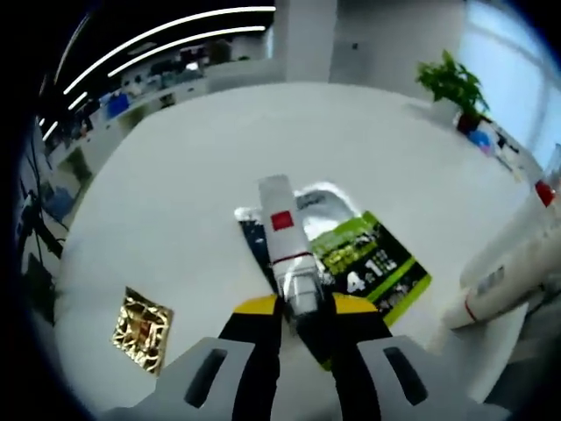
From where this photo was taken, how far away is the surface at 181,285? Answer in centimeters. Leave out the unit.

12.4

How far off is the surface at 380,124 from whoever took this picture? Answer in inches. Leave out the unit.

15.1

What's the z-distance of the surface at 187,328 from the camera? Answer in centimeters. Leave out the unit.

10.1

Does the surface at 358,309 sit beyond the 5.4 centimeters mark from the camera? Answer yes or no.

yes

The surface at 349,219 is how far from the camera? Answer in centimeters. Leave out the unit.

17.3

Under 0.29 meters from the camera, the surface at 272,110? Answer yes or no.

no

